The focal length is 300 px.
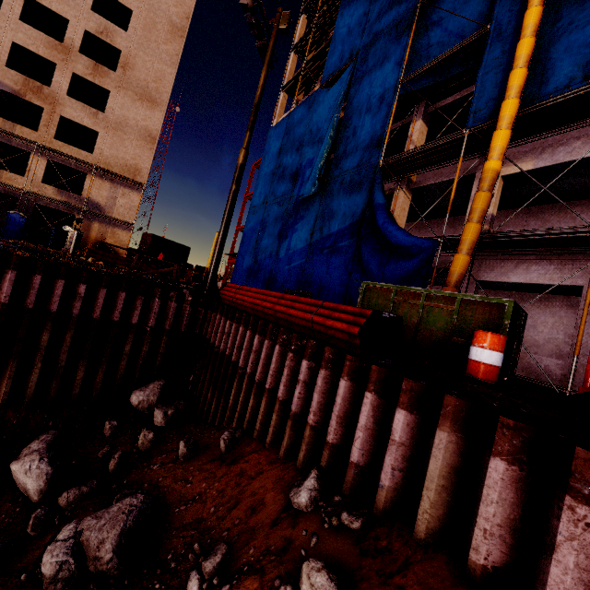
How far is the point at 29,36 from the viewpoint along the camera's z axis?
24.3 metres

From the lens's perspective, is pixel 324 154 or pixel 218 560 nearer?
pixel 218 560

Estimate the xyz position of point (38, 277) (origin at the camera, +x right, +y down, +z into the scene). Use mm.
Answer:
(-6806, -477, 7820)

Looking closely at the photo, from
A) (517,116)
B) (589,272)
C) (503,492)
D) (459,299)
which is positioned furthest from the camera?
(517,116)

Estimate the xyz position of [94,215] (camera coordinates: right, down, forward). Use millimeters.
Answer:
(-18713, -7442, 27531)

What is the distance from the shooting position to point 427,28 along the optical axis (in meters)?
13.9

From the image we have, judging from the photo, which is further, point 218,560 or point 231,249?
point 231,249

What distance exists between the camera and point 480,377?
215 inches

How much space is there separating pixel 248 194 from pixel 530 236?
99.7 ft

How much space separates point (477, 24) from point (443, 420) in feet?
52.1

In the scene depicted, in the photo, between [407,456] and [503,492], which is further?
[407,456]

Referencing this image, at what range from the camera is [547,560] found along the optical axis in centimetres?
215

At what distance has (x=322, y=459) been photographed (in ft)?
13.7

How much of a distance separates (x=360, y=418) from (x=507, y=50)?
13.0 m

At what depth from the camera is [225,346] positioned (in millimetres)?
8359

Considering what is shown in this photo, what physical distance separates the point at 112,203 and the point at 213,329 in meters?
25.9

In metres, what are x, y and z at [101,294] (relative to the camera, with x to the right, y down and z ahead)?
(-5.62, -0.01, 8.59)

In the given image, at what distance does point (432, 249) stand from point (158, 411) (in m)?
10.2

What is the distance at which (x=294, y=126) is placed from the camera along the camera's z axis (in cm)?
2302

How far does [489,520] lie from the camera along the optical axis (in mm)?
2457

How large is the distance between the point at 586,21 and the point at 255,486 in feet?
46.1

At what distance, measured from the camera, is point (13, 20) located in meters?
23.8

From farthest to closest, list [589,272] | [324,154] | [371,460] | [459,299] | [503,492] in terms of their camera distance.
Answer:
1. [324,154]
2. [589,272]
3. [459,299]
4. [371,460]
5. [503,492]
